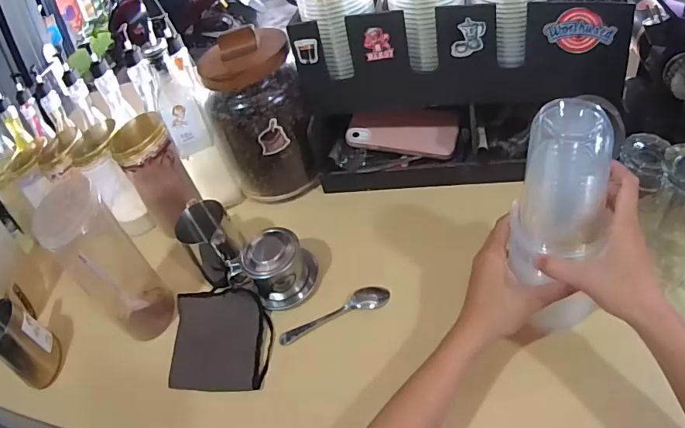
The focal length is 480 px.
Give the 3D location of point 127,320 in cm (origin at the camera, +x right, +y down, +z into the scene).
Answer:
(-27.5, 12.8, 54.1)

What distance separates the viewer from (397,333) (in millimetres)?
497

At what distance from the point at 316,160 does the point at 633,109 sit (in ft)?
1.387

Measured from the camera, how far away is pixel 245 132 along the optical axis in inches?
23.55

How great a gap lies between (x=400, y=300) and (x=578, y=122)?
28.8 centimetres

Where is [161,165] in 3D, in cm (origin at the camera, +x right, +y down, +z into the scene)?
(-25.5, -6.4, 62.6)

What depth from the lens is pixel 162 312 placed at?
576 mm

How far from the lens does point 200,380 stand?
1.654ft

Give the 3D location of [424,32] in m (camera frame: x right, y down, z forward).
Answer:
(0.090, -0.218, 0.535)

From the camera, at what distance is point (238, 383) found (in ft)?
1.617

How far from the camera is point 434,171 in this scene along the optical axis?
1.984 ft

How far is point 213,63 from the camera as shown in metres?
0.574

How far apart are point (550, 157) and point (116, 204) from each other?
0.664 metres

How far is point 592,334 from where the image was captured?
427 mm

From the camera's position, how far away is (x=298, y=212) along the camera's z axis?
2.161 feet

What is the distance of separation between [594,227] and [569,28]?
0.827 ft
